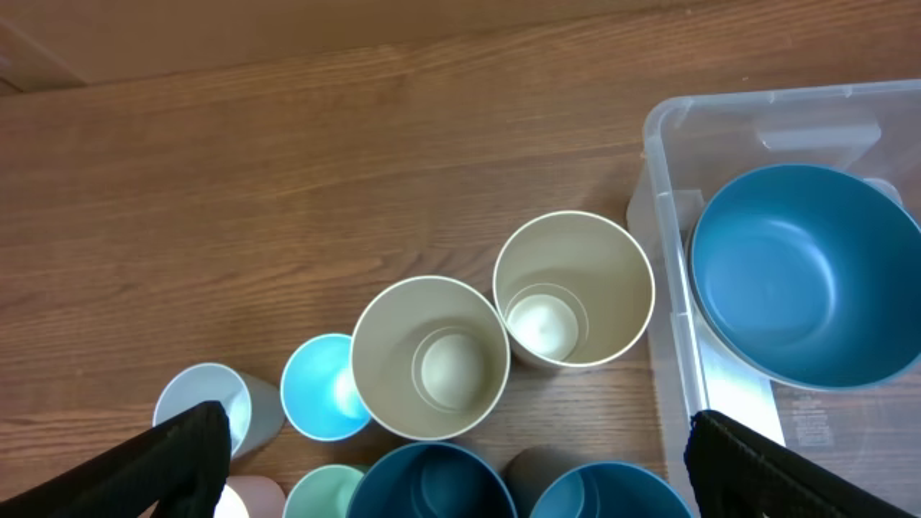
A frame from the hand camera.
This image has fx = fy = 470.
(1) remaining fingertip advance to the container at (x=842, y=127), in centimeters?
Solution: approximately 28.4 centimetres
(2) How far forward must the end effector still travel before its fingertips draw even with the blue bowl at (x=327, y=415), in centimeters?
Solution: approximately 20.7 centimetres
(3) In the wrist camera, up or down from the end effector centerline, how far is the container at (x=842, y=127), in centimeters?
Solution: up by 1.0 centimetres
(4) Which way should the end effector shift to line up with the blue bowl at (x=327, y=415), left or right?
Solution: left
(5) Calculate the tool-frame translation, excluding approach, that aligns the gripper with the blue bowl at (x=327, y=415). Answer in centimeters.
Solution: left by 10.7 centimetres, then down by 20.1 centimetres
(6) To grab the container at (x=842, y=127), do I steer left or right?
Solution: right
